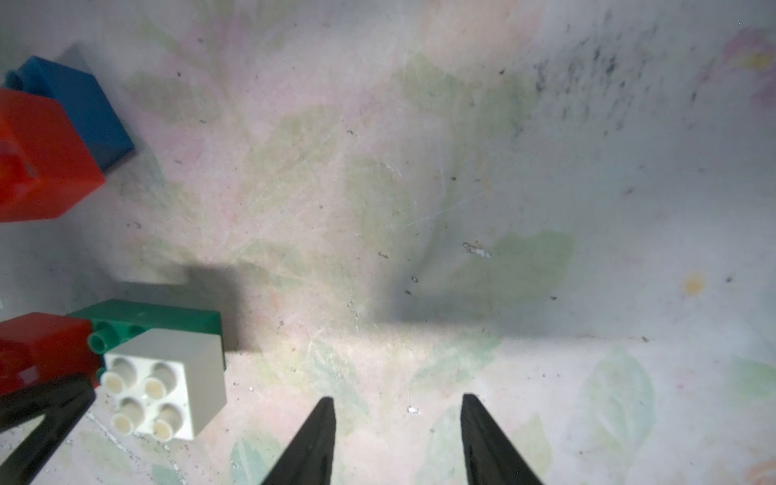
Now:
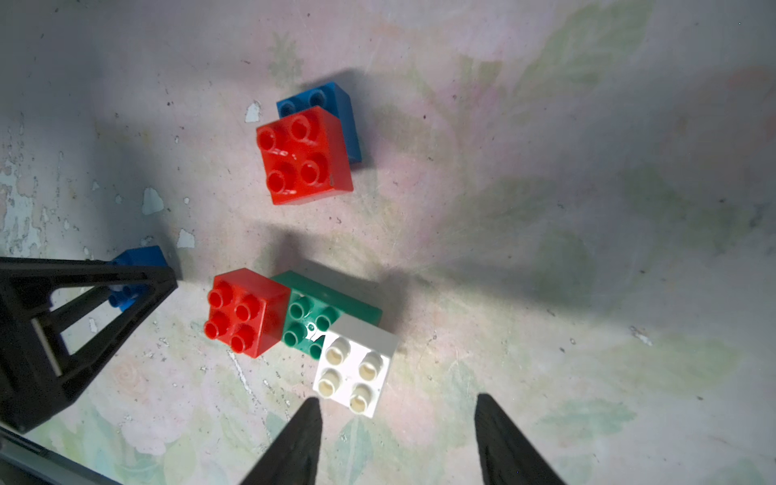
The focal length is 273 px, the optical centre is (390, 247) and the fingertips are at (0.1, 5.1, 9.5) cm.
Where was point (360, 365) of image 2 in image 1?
[146, 383]
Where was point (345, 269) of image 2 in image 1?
[166, 278]
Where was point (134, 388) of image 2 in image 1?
out of view
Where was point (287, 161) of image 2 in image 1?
out of view
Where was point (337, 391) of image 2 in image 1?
[143, 422]
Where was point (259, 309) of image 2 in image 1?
[28, 356]
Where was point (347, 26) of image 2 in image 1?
out of view
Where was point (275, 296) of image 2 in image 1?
[52, 333]
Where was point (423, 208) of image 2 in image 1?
[216, 181]
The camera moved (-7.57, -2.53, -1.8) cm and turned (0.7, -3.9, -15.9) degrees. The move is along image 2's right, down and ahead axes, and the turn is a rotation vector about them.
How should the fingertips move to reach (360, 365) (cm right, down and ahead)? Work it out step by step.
Same point in image 1: (146, 383)
Lens distortion: small
Corrected for the turn = (146, 383) rotated by (-0.7, 3.9, 15.9) degrees = (150, 313)
Parallax in x = 150 - 360 = -210 px
Pixels from centre = 150 - 390 = -240 px
Depth = (focal length · move right - pixels from centre · move ahead) / parallax = (273 · (-7.57) - (-240) · (-1.8)) / (-210) = (-2066.61 - 432) / (-210) = -2498.61 / (-210) = 11.9 cm
Right of the camera ≈ -1.3 cm
Down from the camera ≈ 4.8 cm
From the fingertips = (right, down, depth) - fingertips = (-1.3, 4.8, 11.9) - (0.1, 5.1, 9.5) = (-1.4, -0.3, 2.4) cm
Is that point where the fingertips would close? no
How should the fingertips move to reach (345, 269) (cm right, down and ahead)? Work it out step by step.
Same point in image 1: (166, 278)
Lens distortion: small
Corrected for the turn = (166, 278) rotated by (-0.7, 3.9, 15.9) degrees = (195, 223)
Parallax in x = 195 - 345 = -150 px
Pixels from centre = 195 - 390 = -195 px
Depth = (focal length · move right - pixels from centre · move ahead) / parallax = (273 · (-7.57) - (-195) · (-1.8)) / (-150) = (-2066.61 - 351) / (-150) = -2417.61 / (-150) = 16.1 cm
Right of the camera = (x - centre x) · depth / focal length = (345 - 390) · 16.1 / 273 = -2.7 cm
Down from the camera = (y - centre y) · depth / focal length = (269 - 247) · 16.1 / 273 = 1.3 cm
From the fingertips = (right, down, depth) - fingertips = (-2.7, 1.3, 16.1) - (0.1, 5.1, 9.5) = (-2.8, -3.8, 6.6) cm
Is that point where the fingertips would close? no
